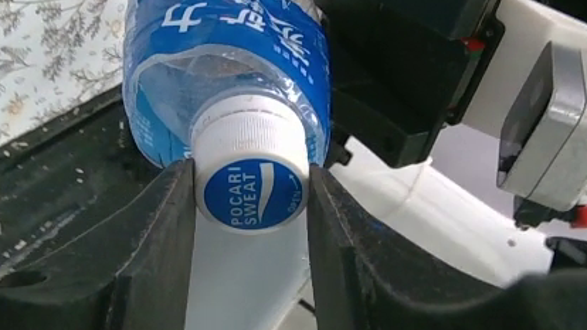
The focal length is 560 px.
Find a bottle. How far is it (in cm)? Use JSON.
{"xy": [226, 58], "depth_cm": 15.9}
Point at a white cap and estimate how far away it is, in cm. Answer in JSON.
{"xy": [250, 153], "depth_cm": 13.4}
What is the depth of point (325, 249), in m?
0.11
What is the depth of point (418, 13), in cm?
19.8
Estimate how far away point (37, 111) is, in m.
0.36
